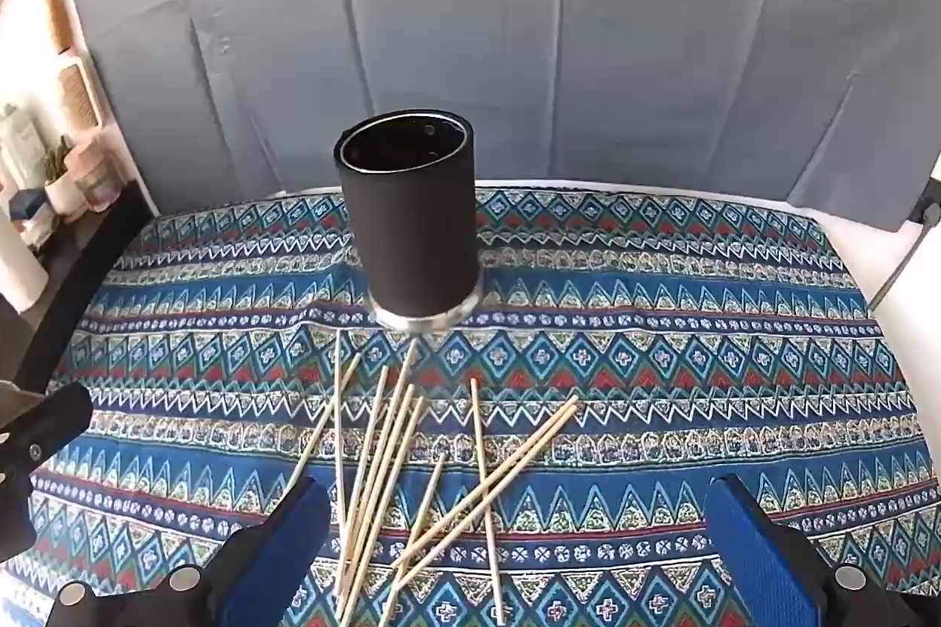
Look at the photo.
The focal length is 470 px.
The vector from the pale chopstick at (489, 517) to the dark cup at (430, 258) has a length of 20.6 cm.
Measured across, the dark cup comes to 10.0 cm.
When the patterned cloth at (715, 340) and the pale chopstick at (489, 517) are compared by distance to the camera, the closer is the pale chopstick.
